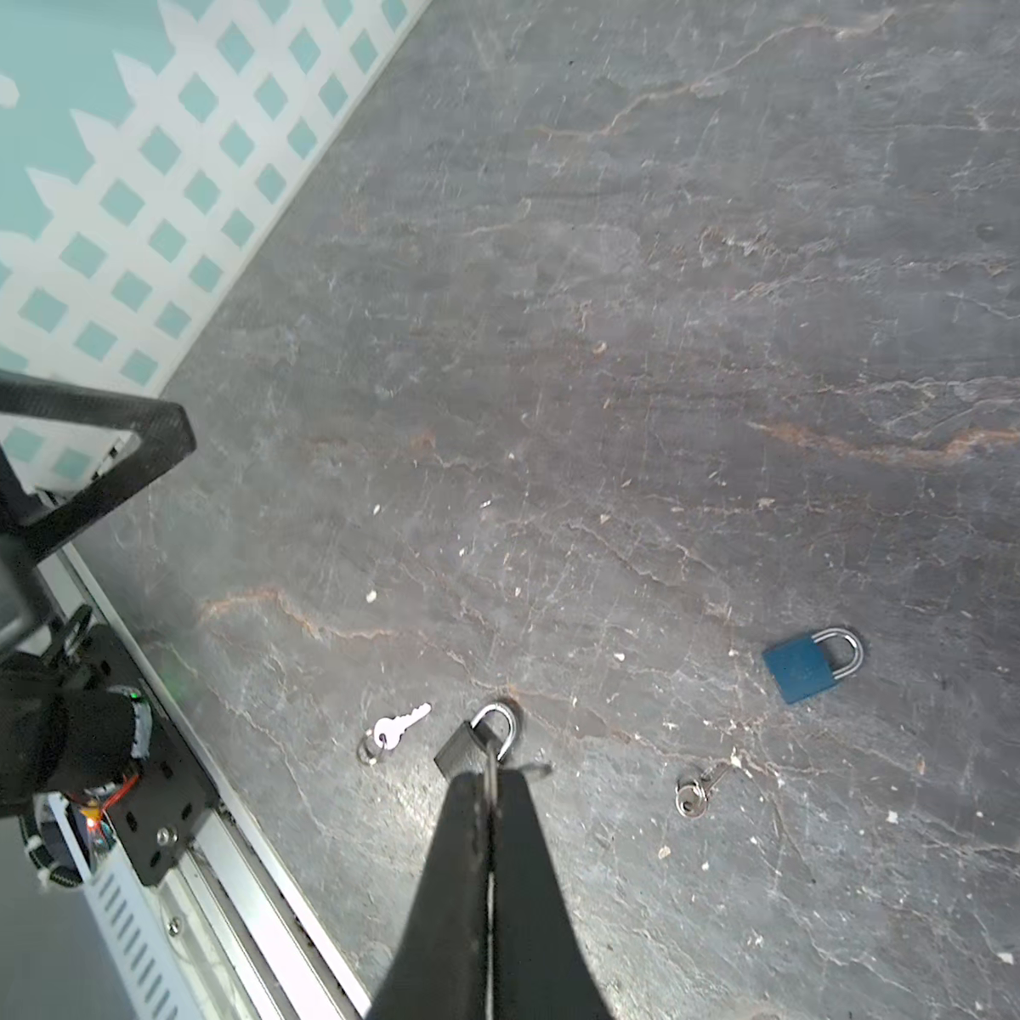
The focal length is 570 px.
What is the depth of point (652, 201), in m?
0.408
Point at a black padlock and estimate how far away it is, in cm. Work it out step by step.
Position in the image: (473, 745)
Edge pixels: (442, 772), (516, 715)
Span in the image = √((516 − 442)² + (772 − 715)²) = 93 px
Actual span ≈ 5.1 cm
Distance from the camera = focal length × actual span / span in the image = 570 × 5.1 / 93 = 31.3 cm
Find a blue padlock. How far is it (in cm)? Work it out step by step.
Position in the image: (801, 671)
Edge pixels: (775, 678), (861, 642)
Span in the image = √((861 − 775)² + (678 − 642)²) = 93 px
Actual span ≈ 4.5 cm
Distance from the camera = focal length × actual span / span in the image = 570 × 4.5 / 93 = 27.6 cm
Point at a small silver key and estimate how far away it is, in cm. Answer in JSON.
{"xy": [694, 791], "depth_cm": 28.2}
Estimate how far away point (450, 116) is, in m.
0.529
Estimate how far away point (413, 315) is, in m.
0.465
